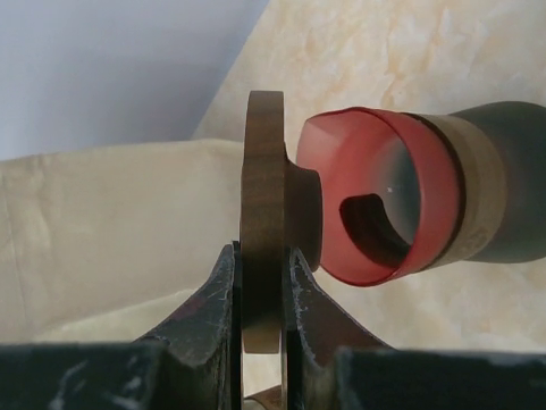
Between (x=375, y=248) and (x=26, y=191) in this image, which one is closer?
(x=375, y=248)

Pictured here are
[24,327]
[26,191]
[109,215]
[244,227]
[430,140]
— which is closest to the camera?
[244,227]

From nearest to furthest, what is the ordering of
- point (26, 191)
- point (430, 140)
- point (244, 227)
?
1. point (244, 227)
2. point (430, 140)
3. point (26, 191)

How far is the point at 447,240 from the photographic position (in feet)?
0.550

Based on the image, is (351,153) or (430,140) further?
(351,153)

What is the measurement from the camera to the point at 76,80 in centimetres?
44.9

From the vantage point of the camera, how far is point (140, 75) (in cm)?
48.0

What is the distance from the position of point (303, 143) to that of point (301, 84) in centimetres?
20.8

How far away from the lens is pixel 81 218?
1.137ft

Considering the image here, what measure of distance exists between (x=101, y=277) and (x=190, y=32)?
260 mm

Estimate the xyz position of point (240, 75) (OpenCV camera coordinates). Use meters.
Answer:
(-0.036, -0.141, 0.481)

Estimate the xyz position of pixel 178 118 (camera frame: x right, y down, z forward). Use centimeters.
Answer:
(-12.0, -11.1, 56.8)

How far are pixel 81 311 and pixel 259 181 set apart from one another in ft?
0.781

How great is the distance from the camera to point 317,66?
0.379 m

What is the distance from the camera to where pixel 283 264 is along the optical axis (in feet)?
0.408

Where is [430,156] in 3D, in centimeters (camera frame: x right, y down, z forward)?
(5.7, -1.8, 15.9)

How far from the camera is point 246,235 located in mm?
126

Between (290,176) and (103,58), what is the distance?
0.357 m

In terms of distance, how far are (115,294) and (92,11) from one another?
243 millimetres

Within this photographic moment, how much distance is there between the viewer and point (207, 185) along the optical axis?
406 mm

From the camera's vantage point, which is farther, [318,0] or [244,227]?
[318,0]

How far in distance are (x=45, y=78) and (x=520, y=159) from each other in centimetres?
41.9

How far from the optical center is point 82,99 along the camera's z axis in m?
0.477
